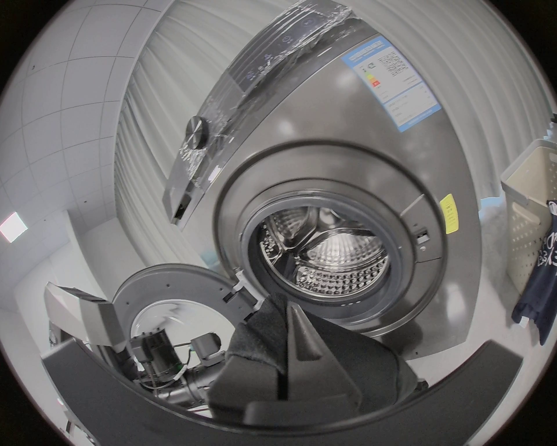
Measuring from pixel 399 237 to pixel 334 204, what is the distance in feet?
0.341

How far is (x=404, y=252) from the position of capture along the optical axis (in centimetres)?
17.7

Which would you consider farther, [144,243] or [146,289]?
[144,243]

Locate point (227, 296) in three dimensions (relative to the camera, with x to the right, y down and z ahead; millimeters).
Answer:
(-127, 180, 339)

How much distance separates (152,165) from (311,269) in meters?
1.619

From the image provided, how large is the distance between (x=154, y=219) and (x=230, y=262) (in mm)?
1788

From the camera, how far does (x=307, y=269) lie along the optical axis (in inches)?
23.16

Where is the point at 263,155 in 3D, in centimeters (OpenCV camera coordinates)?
(-2.1, -9.6, 20.3)

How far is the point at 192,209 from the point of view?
319 mm

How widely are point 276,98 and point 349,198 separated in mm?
158

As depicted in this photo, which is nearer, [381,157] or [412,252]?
[381,157]

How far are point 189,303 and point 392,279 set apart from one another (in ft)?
1.377

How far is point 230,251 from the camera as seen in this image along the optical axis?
0.347 m

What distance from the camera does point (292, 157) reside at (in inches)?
7.63

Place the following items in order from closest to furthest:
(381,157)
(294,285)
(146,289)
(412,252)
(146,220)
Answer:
(381,157) < (412,252) < (146,289) < (294,285) < (146,220)

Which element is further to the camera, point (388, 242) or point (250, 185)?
point (250, 185)

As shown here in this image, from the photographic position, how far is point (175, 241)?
1.453 metres

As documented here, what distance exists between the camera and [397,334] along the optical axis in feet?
0.771

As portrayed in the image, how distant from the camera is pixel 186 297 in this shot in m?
0.298

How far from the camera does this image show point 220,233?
33.0 centimetres

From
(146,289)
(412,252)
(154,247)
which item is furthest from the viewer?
(154,247)

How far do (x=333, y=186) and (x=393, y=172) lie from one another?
0.078 metres

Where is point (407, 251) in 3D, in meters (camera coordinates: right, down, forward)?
(0.186, 0.042, 0.175)
